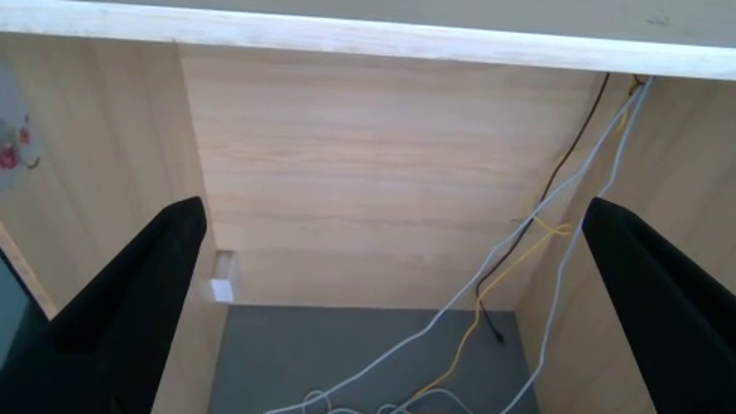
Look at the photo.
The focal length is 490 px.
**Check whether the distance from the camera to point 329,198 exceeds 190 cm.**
no

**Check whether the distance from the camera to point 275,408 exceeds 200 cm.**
no

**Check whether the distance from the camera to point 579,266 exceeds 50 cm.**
yes

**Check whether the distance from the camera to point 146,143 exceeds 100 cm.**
no

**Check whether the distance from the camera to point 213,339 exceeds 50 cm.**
yes

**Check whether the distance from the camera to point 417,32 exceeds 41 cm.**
no

